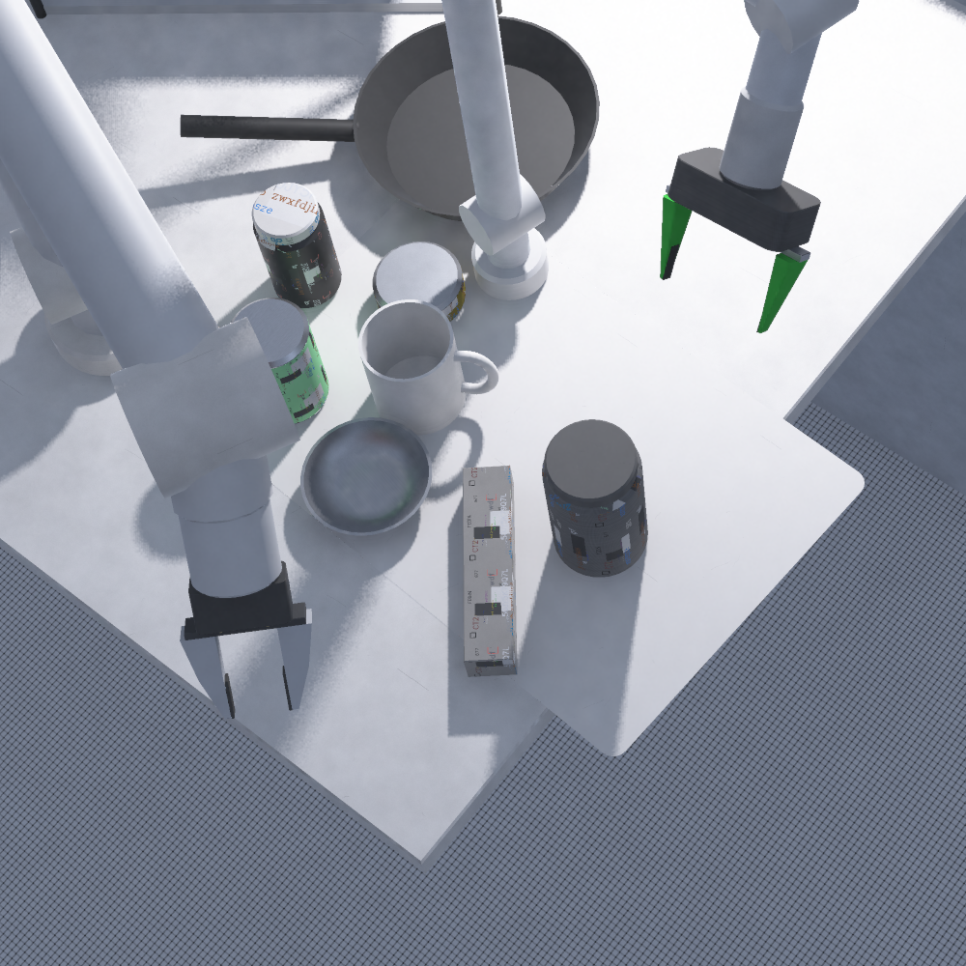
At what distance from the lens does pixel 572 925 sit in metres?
2.666

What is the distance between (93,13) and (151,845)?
113.0 centimetres

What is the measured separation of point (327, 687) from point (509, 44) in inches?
27.15

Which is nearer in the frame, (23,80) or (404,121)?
(23,80)

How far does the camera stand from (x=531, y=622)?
182.7cm

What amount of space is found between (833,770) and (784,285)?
52.24 inches

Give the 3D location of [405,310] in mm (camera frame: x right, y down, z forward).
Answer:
(-70, -155, 1888)

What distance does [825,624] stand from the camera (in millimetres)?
2817

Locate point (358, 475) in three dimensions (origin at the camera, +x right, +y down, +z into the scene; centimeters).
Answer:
(-11.3, -0.7, 190.8)

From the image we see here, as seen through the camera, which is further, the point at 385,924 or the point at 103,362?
the point at 385,924

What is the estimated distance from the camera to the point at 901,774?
8.894 feet

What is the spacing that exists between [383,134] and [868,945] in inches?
47.72

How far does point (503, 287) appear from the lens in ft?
6.423

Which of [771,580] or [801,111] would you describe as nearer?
[801,111]

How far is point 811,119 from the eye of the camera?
80.30 inches

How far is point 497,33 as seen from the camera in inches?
65.94

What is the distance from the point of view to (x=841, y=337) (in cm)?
192.4
